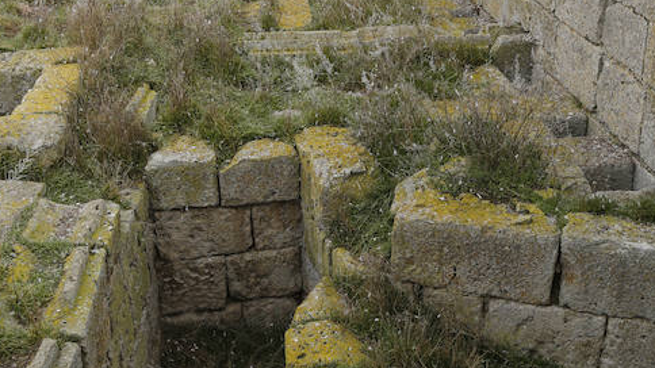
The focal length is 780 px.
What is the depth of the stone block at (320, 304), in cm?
368.8
